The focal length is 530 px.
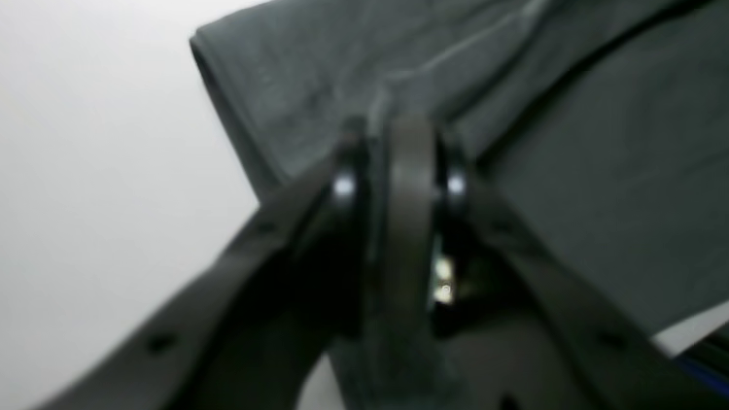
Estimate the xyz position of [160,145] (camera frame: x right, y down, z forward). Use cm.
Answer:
(-6.9, -2.1, 18.4)

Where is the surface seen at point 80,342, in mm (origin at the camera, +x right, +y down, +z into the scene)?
(-98, 47, 190)

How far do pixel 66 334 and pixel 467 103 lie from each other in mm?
163

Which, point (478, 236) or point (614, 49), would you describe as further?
point (614, 49)

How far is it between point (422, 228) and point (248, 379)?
39 mm

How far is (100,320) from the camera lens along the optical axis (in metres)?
0.19

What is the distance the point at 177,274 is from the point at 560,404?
15.7 centimetres

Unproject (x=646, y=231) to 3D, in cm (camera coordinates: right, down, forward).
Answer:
(12.6, 1.2, 22.9)

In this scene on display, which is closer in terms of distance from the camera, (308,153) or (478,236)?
(478,236)

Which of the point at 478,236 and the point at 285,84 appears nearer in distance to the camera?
the point at 478,236

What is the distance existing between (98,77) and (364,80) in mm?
89

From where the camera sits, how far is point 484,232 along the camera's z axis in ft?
0.28

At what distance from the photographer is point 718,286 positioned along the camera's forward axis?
24.0cm

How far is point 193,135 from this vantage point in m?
0.18

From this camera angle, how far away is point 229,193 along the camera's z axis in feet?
0.63

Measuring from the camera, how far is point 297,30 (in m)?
0.18

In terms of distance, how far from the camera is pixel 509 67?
19.7 centimetres

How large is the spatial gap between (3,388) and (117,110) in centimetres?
10.3

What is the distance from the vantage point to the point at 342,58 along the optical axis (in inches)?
7.33

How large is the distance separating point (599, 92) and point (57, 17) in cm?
20.4

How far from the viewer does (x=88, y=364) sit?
0.19m
